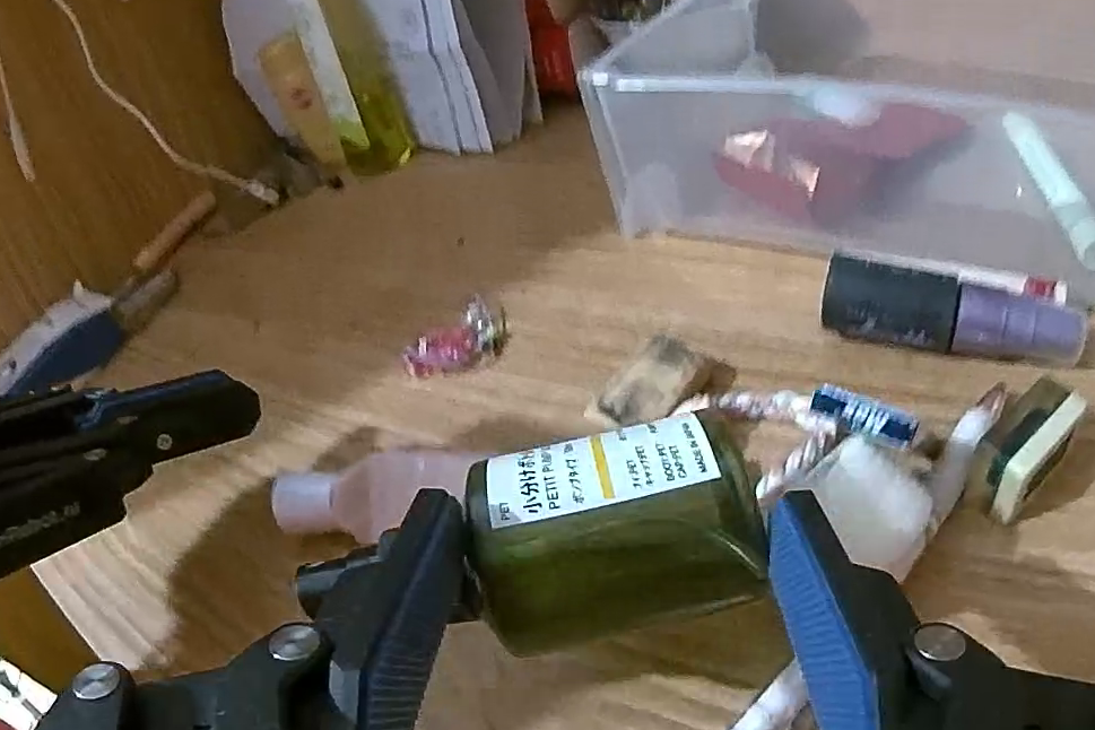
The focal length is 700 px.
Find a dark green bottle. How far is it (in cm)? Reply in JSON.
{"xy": [619, 531], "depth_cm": 11.2}
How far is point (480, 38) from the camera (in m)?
0.365
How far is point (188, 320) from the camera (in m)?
0.351
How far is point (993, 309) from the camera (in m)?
0.194
